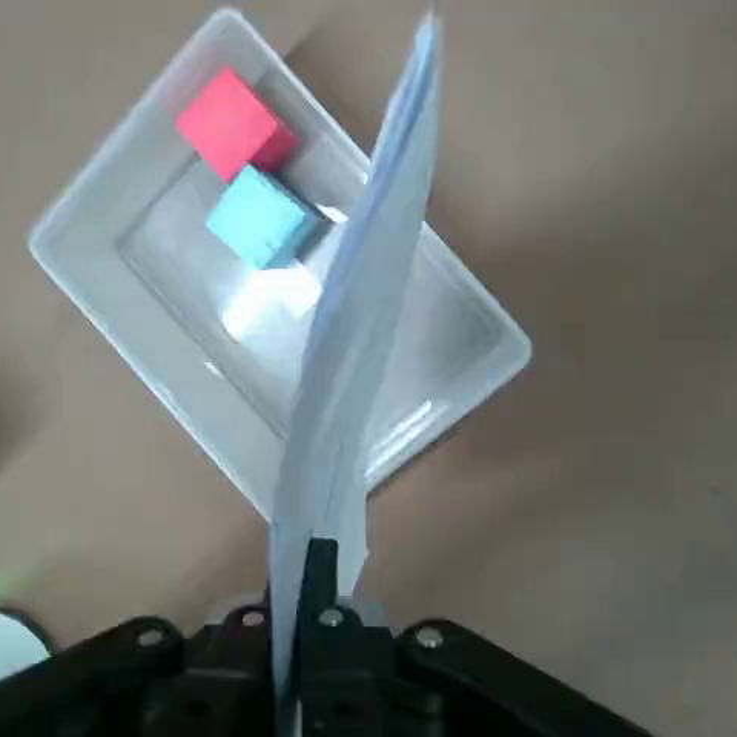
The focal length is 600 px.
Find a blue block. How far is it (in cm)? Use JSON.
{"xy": [258, 218], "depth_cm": 46.1}
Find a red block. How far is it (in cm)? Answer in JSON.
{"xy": [232, 129], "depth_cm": 45.3}
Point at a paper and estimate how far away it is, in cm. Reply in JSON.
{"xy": [320, 492], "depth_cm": 12.8}
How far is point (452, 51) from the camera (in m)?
0.470
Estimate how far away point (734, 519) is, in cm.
49.7
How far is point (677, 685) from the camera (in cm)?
53.3
